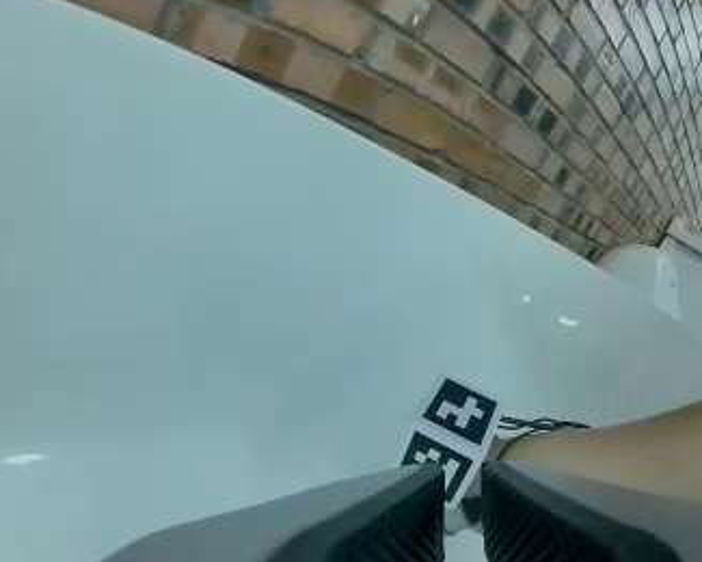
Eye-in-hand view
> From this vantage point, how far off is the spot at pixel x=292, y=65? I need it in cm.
The spot at pixel x=292, y=65 sits about 32.3 centimeters away.
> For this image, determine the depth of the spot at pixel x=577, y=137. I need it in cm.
Around 49.7 centimeters.
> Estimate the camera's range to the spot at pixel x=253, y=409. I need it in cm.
The spot at pixel x=253, y=409 sits about 40.6 centimeters away.
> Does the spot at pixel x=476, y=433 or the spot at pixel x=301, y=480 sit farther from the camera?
The spot at pixel x=301, y=480 is deeper.
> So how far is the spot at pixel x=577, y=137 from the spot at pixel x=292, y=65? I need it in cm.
About 52.4 centimeters, straight-line.
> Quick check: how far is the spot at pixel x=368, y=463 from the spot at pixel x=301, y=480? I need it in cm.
Best guess: 10.2 centimeters.
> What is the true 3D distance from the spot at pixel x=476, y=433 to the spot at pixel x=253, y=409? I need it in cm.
Straight line: 28.9 centimeters.
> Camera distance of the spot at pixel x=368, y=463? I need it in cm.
44.4 centimeters, roughly.
